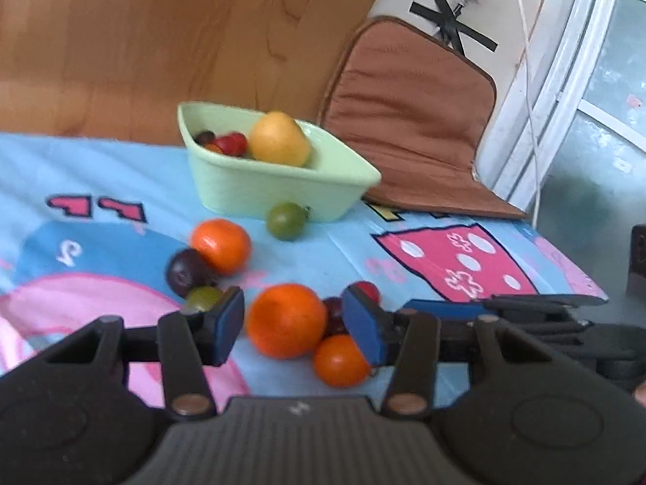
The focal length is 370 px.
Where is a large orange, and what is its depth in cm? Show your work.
Location: (285, 318)
Edges: (285, 283), (285, 359)
Span in the image = 359 − 283 = 76 px
Actual span ≈ 3.8 cm
Distance = focal length × actual span ÷ span in the image = 370 × 3.8 ÷ 76 = 18.5 cm
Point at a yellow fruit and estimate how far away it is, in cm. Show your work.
Location: (277, 139)
Edges: (250, 132), (309, 143)
Span in the image = √((309 − 250)² + (143 − 132)²) = 60 px
Actual span ≈ 6.3 cm
Distance = focal length × actual span ÷ span in the image = 370 × 6.3 ÷ 60 = 38.9 cm
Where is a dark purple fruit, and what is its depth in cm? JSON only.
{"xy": [187, 272], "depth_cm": 18.8}
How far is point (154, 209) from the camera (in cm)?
25.9
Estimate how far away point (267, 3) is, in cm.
36.9
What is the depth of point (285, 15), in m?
0.388
